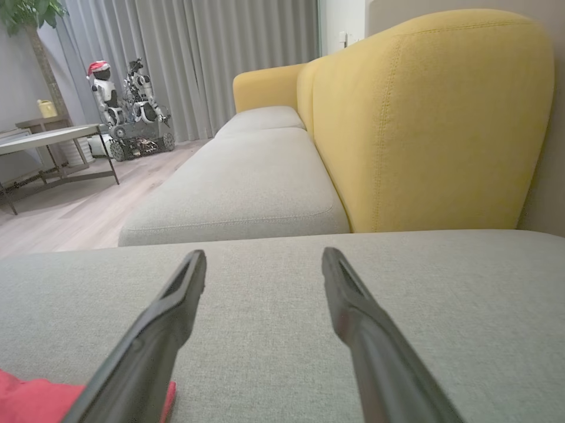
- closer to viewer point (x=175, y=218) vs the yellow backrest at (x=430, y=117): the yellow backrest at (x=430, y=117)
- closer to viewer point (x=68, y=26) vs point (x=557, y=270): point (x=557, y=270)
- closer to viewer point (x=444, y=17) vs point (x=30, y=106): point (x=444, y=17)
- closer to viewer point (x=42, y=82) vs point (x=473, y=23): point (x=473, y=23)
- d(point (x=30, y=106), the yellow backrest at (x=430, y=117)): 368.3cm
